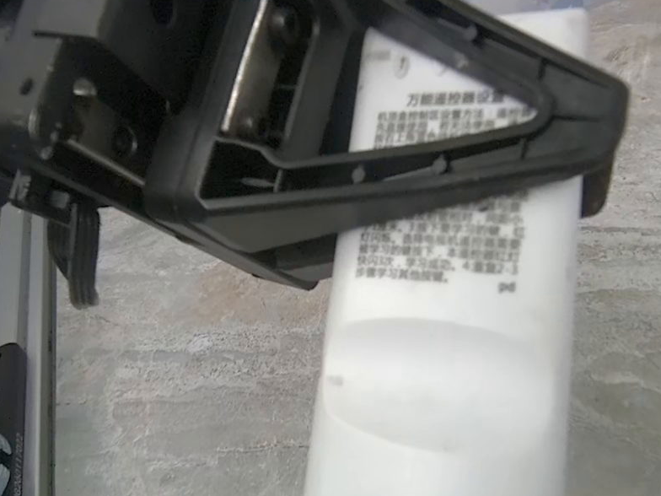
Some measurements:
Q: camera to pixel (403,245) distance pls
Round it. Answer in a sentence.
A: Pixel (403,245) sits 0.11 m from the camera.
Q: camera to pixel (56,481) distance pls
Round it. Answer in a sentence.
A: Pixel (56,481) sits 0.34 m from the camera.
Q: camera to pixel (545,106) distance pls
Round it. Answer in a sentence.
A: Pixel (545,106) sits 0.10 m from the camera.
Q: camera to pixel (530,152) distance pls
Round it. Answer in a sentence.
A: Pixel (530,152) sits 0.10 m from the camera.
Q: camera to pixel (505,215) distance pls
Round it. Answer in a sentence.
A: Pixel (505,215) sits 0.11 m from the camera.
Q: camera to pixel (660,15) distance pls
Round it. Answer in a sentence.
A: Pixel (660,15) sits 0.56 m from the camera.
